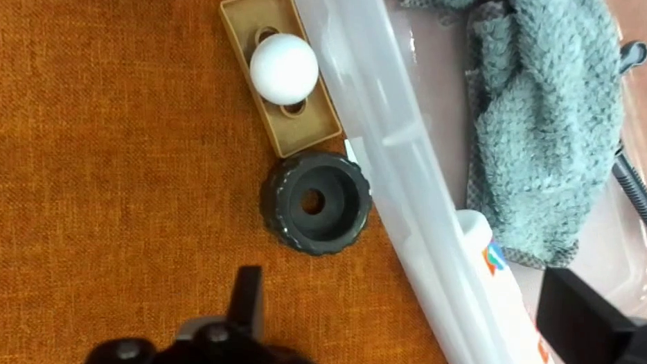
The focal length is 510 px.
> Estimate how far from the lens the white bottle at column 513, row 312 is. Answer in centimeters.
Maybe 27.8cm.
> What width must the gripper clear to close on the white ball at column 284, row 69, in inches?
Looks like 1.4in.
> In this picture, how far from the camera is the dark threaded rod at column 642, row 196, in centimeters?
Roughly 35.4cm from the viewpoint.
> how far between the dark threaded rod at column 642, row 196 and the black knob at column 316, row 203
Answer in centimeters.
About 23.3cm, straight-line.
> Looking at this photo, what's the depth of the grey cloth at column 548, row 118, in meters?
That's 0.294m.
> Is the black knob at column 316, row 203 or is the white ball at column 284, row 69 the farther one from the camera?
I'd go with the black knob.
